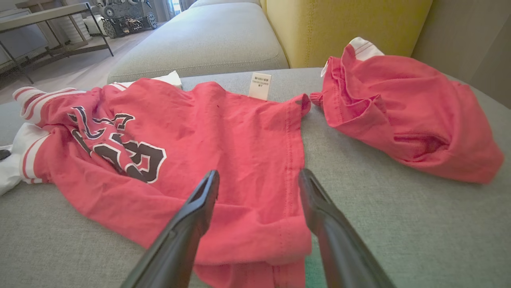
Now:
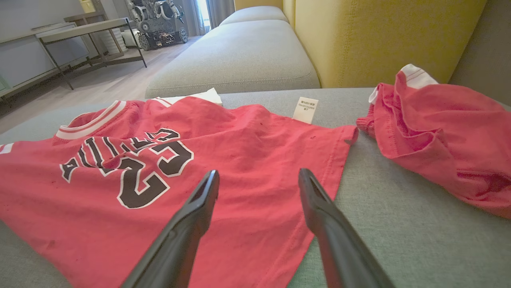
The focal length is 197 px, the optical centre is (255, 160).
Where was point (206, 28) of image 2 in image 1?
[176, 13]
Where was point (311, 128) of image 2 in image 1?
[266, 103]
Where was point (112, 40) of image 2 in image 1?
[74, 27]
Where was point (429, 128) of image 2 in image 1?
[369, 96]
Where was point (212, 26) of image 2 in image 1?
[182, 10]
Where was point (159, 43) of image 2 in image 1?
[126, 30]
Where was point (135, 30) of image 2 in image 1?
[99, 16]
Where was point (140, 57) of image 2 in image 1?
[106, 46]
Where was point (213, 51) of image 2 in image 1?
[178, 35]
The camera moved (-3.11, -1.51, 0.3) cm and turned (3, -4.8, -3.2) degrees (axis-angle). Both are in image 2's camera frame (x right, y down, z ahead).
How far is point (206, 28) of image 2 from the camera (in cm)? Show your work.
Match in image 1: (176, 13)
Lens distortion: small
With the camera's turn undone = (176, 13) rotated by (-3, 4.8, 3.2) degrees = (204, 29)
Disparity in x = 204 - 206 = -2 px, too small to triangulate
Estimated depth ~ 320.8 cm
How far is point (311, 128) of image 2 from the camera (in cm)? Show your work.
Match in image 1: (266, 103)
Lens distortion: small
With the camera's turn undone = (266, 103) rotated by (-3, 4.8, 3.2) degrees = (285, 115)
Disparity in x = 285 - 311 = -26 px
Pixels from centre = 285 - 255 = 30 px
Depth = (focal length * move right - pixels from centre * move ahead) / disparity = (197 * (-3.11) - 30 * 0.3) / (-26) = (-612.67 - 9) / (-26) = -621.67 / (-26) = 23.9 cm
